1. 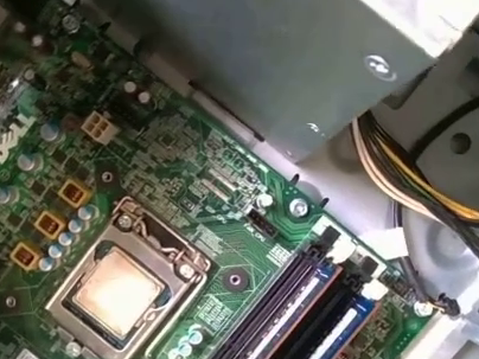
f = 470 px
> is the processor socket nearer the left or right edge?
left
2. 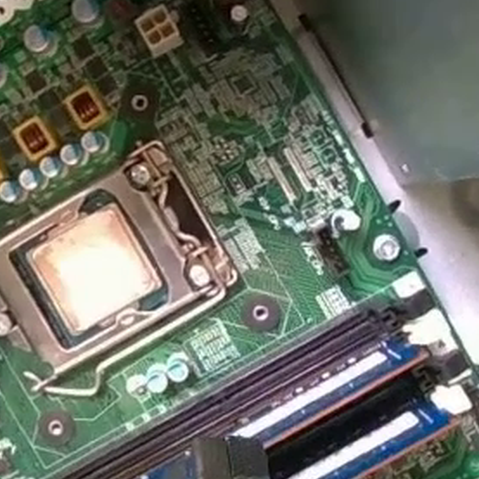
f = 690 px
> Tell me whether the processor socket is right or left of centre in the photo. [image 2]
left
